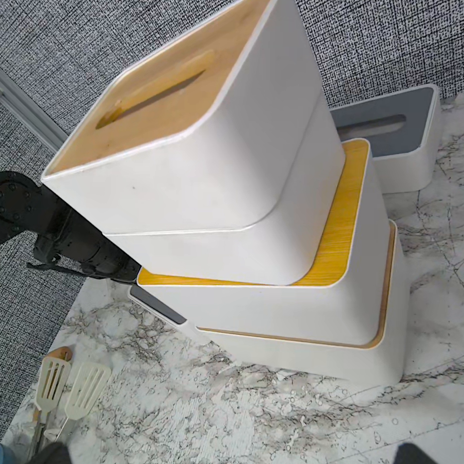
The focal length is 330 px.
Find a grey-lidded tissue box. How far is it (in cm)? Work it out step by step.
Location: (397, 118)
Endpoints: (383, 95), (408, 191)
Size in the image = sqrt((408 - 383)^2 + (191 - 95)^2) = 99 px
Actual size: about 14.4 cm
Distance = focal length * actual size / size in the image = 330 * 14.4 / 99 = 48.0 cm
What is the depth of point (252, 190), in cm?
17.1
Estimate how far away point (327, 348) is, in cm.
30.1
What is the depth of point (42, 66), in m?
0.690
